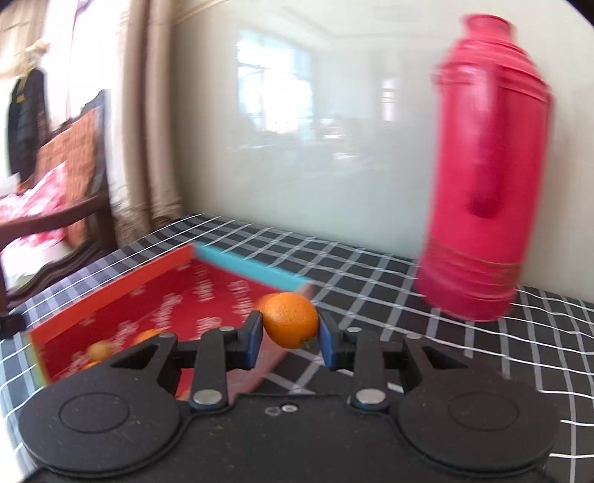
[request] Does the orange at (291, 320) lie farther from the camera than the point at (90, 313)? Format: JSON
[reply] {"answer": false}
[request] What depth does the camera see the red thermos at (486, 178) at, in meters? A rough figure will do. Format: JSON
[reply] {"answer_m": 0.20}
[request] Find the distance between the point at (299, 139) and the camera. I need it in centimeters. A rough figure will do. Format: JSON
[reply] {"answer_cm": 46}
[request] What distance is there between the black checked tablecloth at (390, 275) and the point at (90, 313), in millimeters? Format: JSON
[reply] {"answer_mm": 370}
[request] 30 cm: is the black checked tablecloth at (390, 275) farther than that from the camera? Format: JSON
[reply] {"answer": true}
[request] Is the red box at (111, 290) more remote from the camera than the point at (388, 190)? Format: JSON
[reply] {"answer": false}
